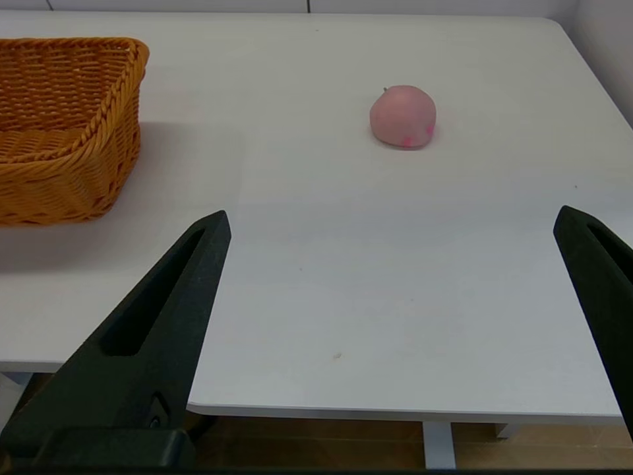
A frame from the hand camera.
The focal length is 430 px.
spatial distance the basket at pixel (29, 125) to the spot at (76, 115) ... 5 cm
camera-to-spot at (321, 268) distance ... 32 cm
